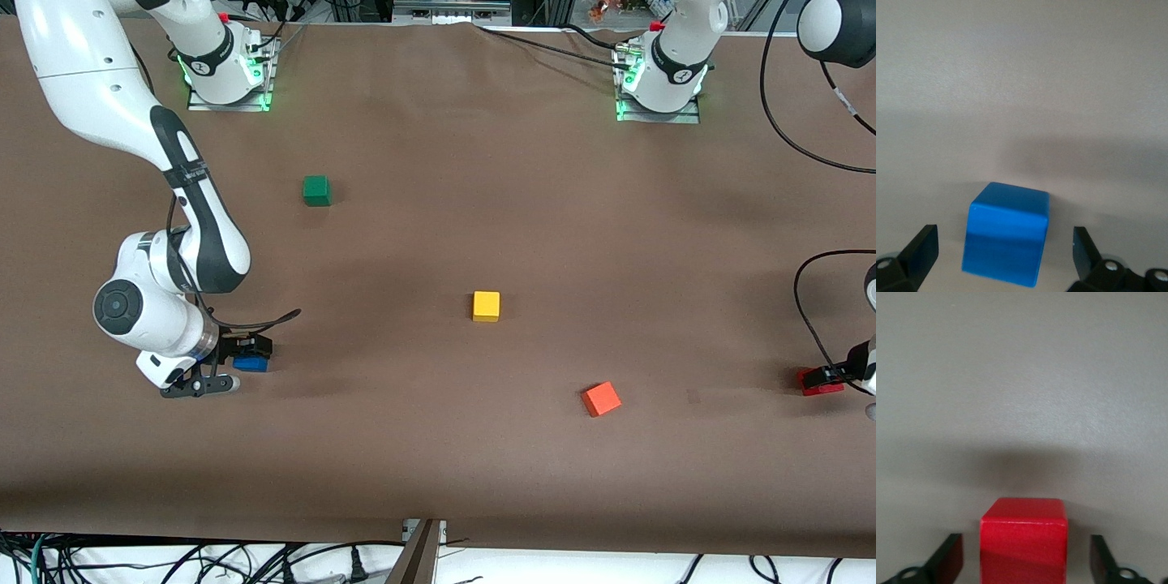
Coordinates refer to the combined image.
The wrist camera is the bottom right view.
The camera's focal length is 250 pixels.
How far is the fingertip position from the red block at (1023, 545) in mm? No need to be exact. Just the number.

28

